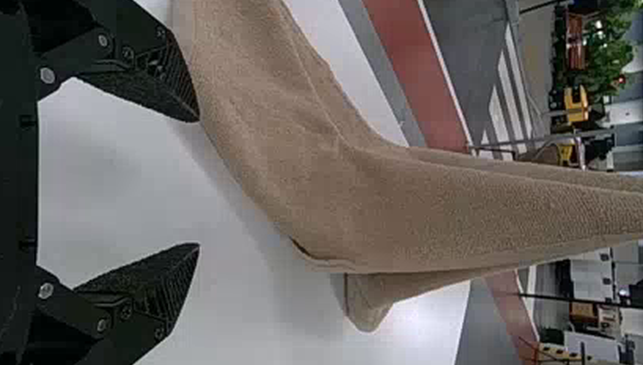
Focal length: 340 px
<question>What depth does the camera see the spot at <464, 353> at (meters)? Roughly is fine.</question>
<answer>It's roughly 3.40 meters from the lens.</answer>
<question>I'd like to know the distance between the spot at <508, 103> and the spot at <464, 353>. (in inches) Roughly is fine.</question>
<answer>roughly 142 inches</answer>
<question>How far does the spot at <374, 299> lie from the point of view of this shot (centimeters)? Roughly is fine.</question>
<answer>38 centimeters, roughly.</answer>
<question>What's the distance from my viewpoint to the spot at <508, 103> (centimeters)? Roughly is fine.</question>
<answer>Its depth is about 504 centimeters.</answer>
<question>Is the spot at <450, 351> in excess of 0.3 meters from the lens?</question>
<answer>yes</answer>
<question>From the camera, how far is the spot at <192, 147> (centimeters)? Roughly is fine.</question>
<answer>The spot at <192, 147> sits about 27 centimeters away.</answer>
